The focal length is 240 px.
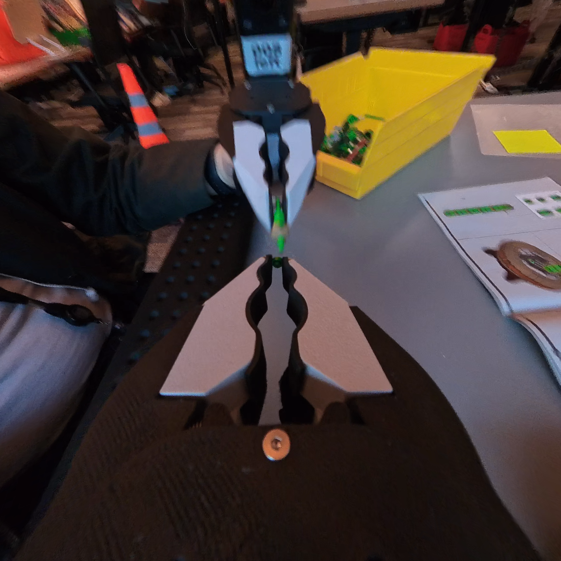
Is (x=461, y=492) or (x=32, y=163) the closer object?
(x=461, y=492)

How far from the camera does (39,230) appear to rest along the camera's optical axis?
27.4 centimetres

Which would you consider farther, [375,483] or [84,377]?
[84,377]

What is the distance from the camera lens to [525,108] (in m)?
0.455

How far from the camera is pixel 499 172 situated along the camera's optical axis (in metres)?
0.344

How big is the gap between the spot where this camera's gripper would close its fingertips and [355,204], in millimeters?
230

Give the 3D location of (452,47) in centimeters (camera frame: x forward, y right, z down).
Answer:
(307.6, 224.7, -304.1)

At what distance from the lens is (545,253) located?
248 millimetres

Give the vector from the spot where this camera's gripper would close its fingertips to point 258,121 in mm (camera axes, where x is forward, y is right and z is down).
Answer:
(48, -18, -123)

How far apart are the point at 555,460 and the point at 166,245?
1.297 metres

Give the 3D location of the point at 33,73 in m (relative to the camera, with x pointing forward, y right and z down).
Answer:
(1.649, -1.729, -1.451)

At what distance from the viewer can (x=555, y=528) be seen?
0.448 feet

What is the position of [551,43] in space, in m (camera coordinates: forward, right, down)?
(1.983, 2.281, -1.995)

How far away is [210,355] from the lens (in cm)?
7.5

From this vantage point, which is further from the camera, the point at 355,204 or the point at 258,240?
the point at 355,204

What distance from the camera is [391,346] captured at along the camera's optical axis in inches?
3.06

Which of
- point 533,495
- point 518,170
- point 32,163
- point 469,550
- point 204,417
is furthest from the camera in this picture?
point 518,170

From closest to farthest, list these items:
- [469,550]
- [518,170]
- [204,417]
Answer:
[469,550] → [204,417] → [518,170]

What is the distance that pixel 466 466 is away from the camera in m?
0.050

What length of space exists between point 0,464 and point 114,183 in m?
0.321

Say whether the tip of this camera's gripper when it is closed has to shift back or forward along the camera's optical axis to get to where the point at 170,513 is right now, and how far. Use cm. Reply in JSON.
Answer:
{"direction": "back", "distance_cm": 11.2}

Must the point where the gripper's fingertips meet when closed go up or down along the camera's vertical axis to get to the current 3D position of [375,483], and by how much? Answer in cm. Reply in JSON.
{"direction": "down", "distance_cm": 5.2}

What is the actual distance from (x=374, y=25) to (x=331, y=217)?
58.62 inches

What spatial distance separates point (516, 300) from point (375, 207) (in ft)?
0.602

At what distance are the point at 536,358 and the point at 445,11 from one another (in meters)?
5.339

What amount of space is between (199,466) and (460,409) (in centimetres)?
20.6

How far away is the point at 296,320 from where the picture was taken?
0.106 meters
